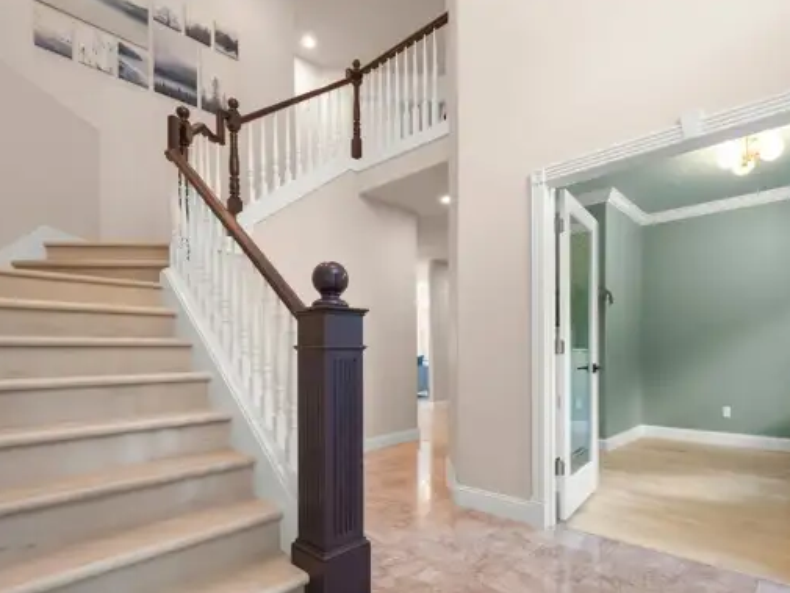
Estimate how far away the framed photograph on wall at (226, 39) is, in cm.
482.8
